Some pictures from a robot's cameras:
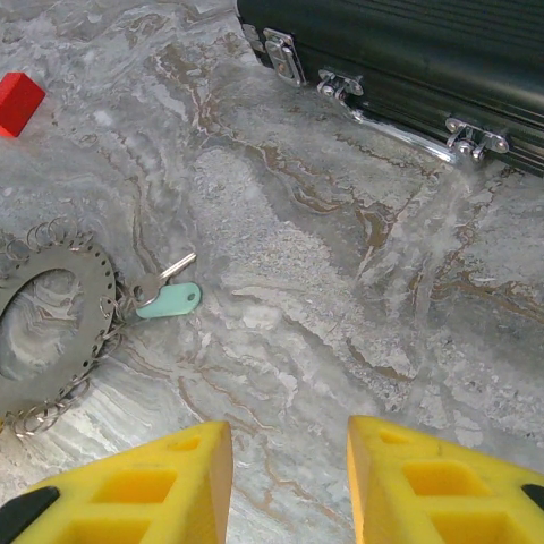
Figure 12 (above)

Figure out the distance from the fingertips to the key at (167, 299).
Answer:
It measures 21.5 centimeters.
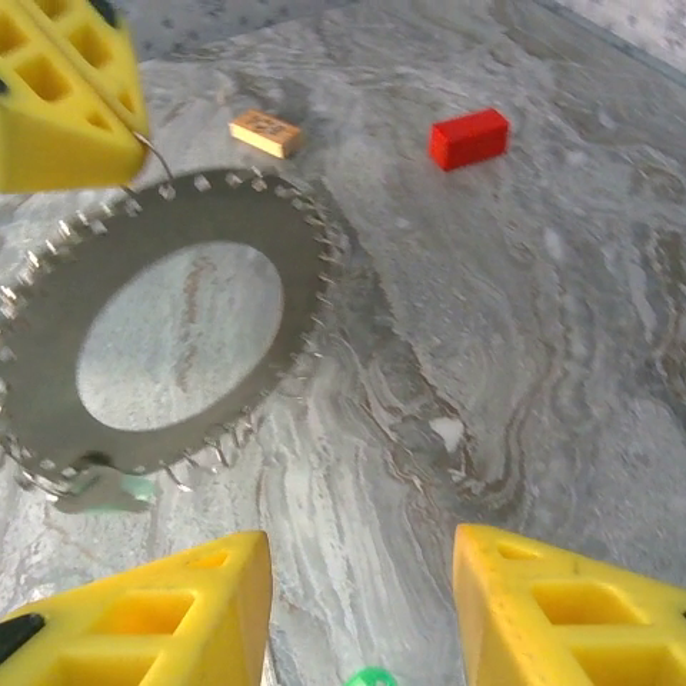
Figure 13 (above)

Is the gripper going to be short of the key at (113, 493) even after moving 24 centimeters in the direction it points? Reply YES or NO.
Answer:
NO
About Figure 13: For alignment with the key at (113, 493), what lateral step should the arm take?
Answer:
I'd say 9.5 centimeters left.
